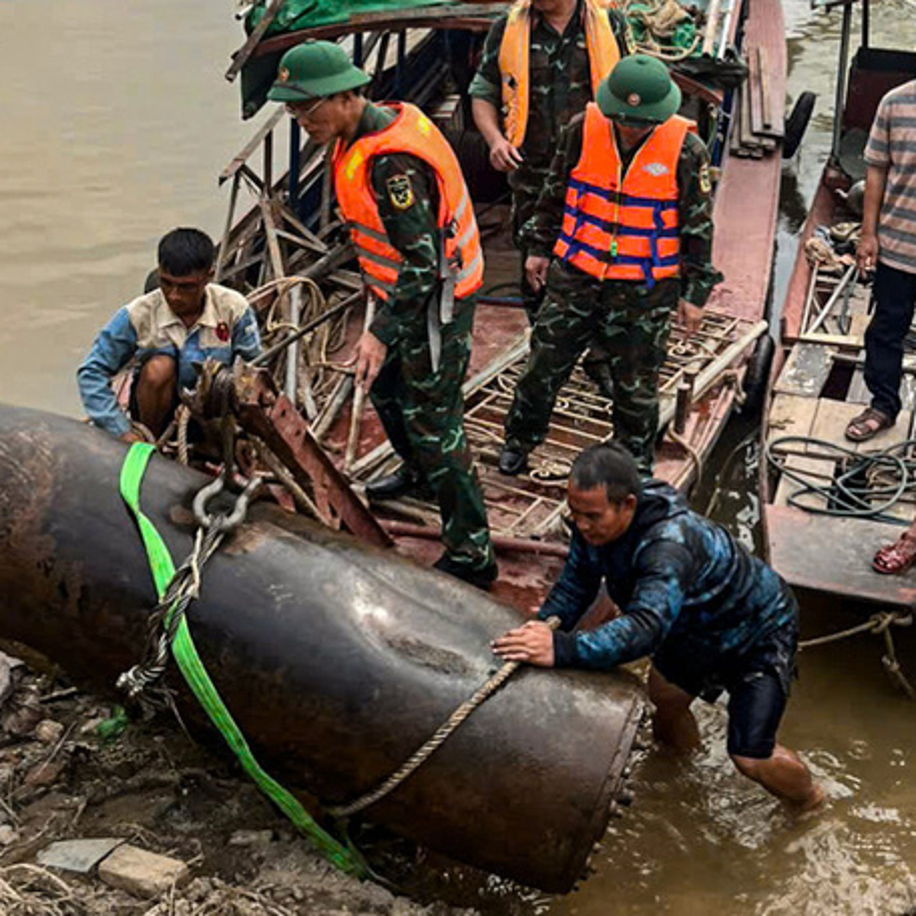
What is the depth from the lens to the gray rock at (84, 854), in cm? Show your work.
Edge pixels: (35, 860), (123, 841)
Physical size parallel to the image plane ~ 25.8 cm
Size in pixels = sqrt((123 - 35)**2 + (860 - 841)**2) = 90 px
Focal length ~ 1420 px
Distance from the camera = focal length * physical size / size in pixels = 1420 * 25.8 / 90 = 407.1 cm
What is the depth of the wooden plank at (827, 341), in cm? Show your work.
Edge pixels: (799, 337), (862, 343)
Physical size parallel to the image plane ~ 33.7 cm
Size in pixels = sqrt((862 - 799)**2 + (343 - 337)**2) = 63 px
Distance from the camera = focal length * physical size / size in pixels = 1420 * 33.7 / 63 = 759.6 cm
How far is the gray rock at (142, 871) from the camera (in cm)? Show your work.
Edge pixels: (101, 861), (178, 885)
Physical size parallel to the image plane ~ 22.8 cm
Size in pixels = sqrt((178 - 101)**2 + (885 - 861)**2) = 81 px
Distance from the camera = focal length * physical size / size in pixels = 1420 * 22.8 / 81 = 399.7 cm
